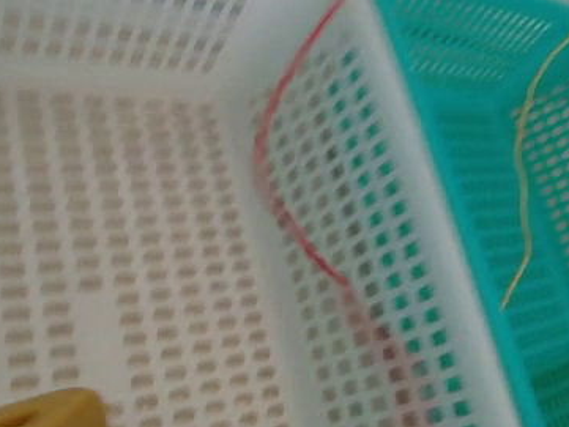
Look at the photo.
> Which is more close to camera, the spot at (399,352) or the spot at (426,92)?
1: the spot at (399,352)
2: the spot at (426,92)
1
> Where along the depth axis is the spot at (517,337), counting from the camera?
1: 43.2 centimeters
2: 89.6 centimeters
1
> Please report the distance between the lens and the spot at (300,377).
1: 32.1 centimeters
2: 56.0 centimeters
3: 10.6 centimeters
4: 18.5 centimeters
1
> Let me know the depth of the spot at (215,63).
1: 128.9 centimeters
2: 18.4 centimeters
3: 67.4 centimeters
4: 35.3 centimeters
4
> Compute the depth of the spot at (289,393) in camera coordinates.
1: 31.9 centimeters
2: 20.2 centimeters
1
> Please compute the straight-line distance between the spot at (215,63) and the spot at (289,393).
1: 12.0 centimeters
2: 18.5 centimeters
2
